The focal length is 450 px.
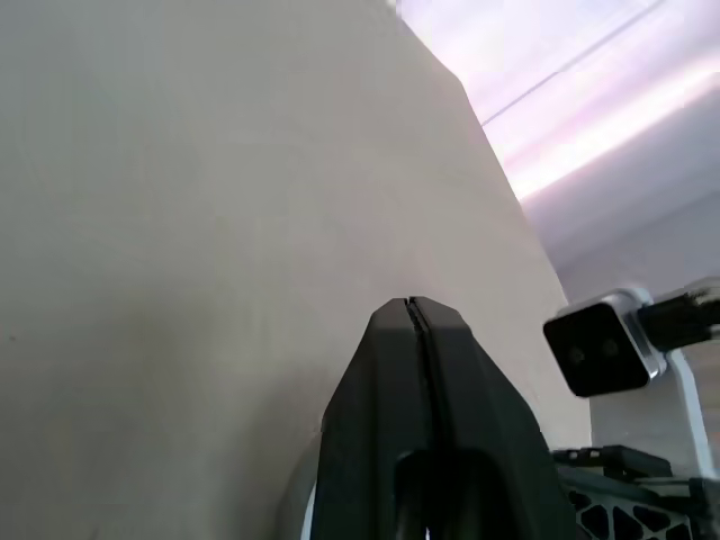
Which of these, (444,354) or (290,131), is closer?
(444,354)

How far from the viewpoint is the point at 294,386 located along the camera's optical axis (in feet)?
0.53

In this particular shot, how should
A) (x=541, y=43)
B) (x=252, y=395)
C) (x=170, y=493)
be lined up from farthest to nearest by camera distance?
(x=541, y=43) > (x=252, y=395) > (x=170, y=493)

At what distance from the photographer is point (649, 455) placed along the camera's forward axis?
0.546 feet

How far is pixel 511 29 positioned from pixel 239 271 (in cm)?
87.2

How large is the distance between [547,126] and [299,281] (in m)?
0.98

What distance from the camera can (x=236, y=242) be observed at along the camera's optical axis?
7.01 inches

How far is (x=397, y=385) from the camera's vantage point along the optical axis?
6.6 cm

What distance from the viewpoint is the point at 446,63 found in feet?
2.81

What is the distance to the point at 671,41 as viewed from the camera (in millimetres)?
855

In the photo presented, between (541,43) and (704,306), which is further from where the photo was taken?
(541,43)

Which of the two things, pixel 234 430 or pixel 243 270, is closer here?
pixel 234 430

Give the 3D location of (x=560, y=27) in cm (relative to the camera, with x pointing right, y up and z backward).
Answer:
(39.0, 48.6, -85.2)

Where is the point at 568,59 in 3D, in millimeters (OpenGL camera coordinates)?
(433, 452, -910)

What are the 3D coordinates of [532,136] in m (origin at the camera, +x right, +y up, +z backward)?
(0.395, 0.319, -1.013)

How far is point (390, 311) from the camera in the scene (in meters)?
0.09

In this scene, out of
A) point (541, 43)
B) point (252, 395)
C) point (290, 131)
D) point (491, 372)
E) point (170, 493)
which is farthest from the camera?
point (541, 43)

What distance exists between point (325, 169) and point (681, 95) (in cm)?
98.2

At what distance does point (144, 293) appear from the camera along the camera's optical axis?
0.446ft

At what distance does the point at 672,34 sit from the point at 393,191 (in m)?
0.89

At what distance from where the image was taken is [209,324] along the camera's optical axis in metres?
0.15

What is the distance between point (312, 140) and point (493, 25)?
720 mm

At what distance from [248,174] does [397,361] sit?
160 millimetres
